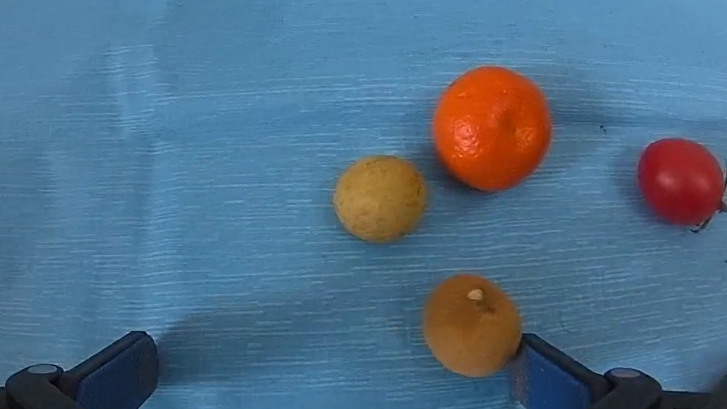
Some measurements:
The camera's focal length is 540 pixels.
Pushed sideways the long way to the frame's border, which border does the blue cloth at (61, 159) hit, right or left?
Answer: Right.
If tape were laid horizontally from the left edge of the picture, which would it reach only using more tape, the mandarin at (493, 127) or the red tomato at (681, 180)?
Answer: The red tomato.
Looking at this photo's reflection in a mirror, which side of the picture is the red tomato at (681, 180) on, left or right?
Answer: Left.
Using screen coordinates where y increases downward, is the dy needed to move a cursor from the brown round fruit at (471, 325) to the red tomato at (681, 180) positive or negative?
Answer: Negative.
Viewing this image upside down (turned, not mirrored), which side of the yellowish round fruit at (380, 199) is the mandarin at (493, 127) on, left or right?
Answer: Left.
